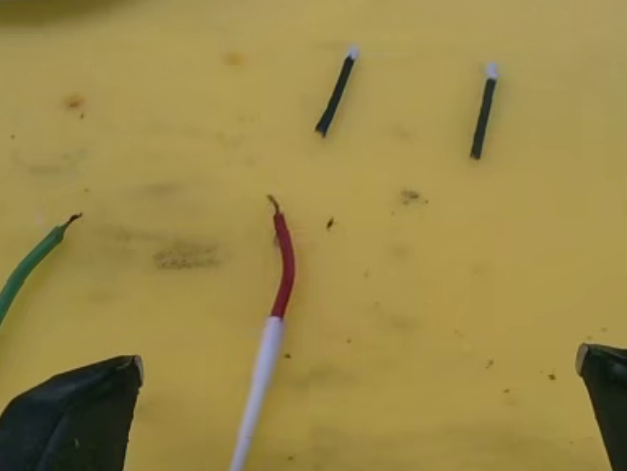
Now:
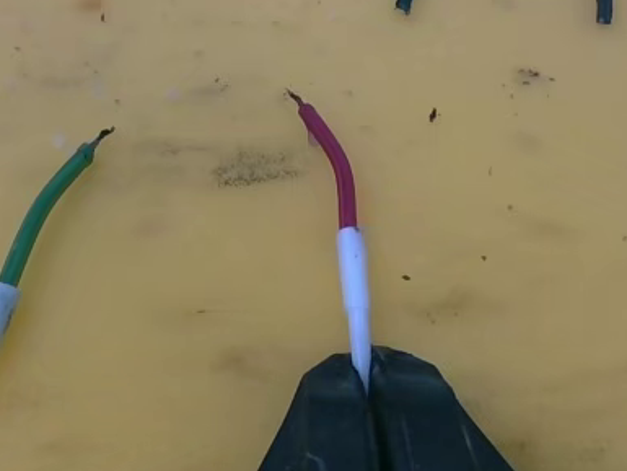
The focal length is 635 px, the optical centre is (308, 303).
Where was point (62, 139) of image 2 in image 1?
[39, 218]
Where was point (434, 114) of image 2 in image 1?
[331, 223]
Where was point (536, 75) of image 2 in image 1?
[415, 197]
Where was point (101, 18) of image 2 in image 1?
[81, 117]
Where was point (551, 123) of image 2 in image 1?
[419, 237]
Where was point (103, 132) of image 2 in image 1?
[73, 217]
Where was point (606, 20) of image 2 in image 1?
[477, 156]
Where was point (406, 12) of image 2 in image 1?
[323, 135]
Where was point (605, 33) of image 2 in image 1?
[475, 166]
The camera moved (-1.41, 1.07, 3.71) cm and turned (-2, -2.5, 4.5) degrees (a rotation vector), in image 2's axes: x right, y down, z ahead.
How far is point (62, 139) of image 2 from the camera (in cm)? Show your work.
Same point in image 1: (39, 218)
Lens distortion: small
With the camera's turn undone = (39, 218) rotated by (2, 2.5, -4.5) degrees = (63, 217)
Disparity in y = 217 - 139 = 78 px
Pixels from centre = 217 - 303 = -86 px
Depth = (focal length * move down - pixels from centre * move ahead) / disparity = (635 * 1.07 - (-86) * 3.71) / 78 = (679.45 - (-319.06)) / 78 = 998.51 / 78 = 12.8 cm
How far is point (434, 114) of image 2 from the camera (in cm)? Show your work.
Same point in image 1: (331, 223)
Lens distortion: small
With the camera's turn undone = (331, 223) rotated by (2, 2.5, -4.5) degrees = (352, 198)
Disparity in y = 198 - 114 = 84 px
Pixels from centre = 198 - 303 = -105 px
Depth = (focal length * move down - pixels from centre * move ahead) / disparity = (635 * 1.07 - (-105) * 3.71) / 84 = (679.45 - (-389.55)) / 84 = 1069 / 84 = 12.7 cm
